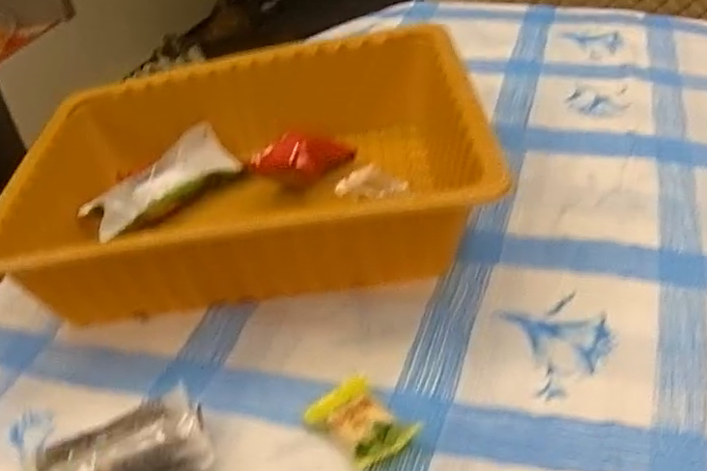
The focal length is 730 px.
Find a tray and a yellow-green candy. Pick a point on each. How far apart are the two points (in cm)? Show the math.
Tray: at (216, 258), depth ≈ 34.5 cm
Yellow-green candy: at (363, 423), depth ≈ 29.1 cm
Offset in the image plane ≈ 9.7 cm
Depth offset = 34.5 - 29.1 = 5.4 cm
Total distance = √(offset in the image plane² + depth offset²) = √(9.7² + 5.4²) = 11.1 cm
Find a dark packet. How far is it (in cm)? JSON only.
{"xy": [120, 457], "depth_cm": 29.1}
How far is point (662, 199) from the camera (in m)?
0.370
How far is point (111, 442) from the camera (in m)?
0.299
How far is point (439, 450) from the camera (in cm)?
28.7
